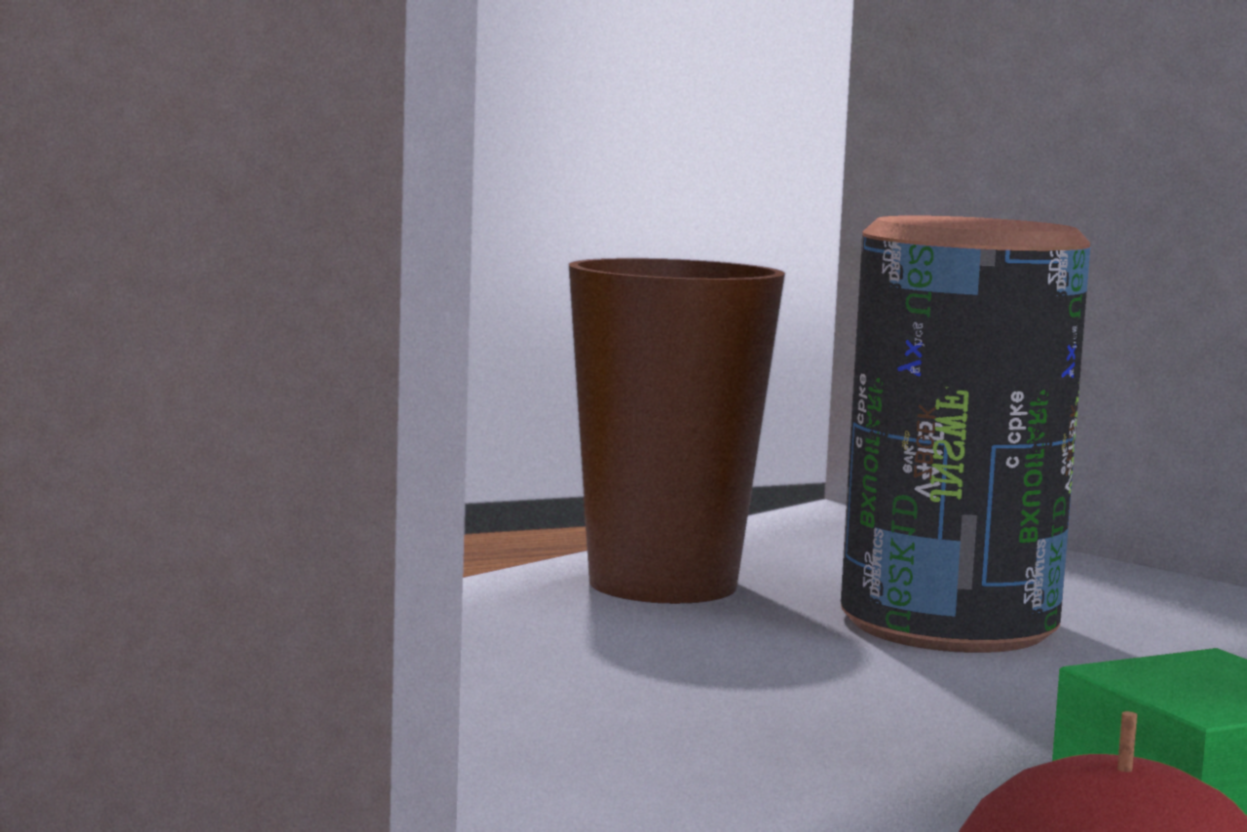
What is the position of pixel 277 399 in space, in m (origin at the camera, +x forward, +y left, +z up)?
(0.303, 0.054, 0.003)

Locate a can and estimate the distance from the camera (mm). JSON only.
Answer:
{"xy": [963, 431], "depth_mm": 547}

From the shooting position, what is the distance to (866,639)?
0.57 meters

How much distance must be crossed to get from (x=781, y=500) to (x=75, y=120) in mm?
4838

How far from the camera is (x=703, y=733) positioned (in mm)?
482

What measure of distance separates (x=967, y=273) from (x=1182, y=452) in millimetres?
164

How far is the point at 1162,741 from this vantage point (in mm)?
407

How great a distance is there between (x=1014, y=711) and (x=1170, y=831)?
0.18 meters

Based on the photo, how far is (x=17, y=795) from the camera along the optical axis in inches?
14.53

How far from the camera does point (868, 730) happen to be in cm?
49.0

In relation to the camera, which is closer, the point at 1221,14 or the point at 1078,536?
the point at 1221,14

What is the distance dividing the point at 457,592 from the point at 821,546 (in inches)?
15.80

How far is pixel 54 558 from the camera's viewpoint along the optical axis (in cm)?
35.2

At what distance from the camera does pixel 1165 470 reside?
2.191ft

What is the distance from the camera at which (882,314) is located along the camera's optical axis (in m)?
0.56

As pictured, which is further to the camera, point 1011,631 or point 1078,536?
point 1078,536

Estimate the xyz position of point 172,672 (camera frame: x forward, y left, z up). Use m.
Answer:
(0.330, 0.077, -0.044)

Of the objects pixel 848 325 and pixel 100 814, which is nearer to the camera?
pixel 100 814
